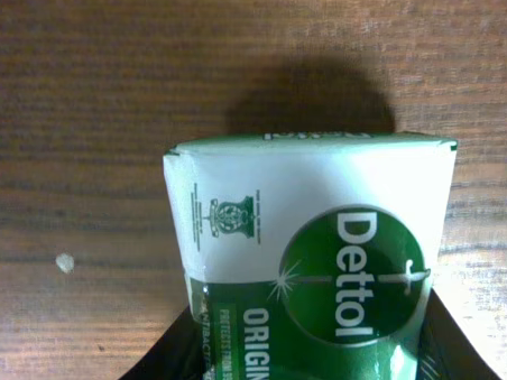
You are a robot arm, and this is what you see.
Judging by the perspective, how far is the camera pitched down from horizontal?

77 deg.

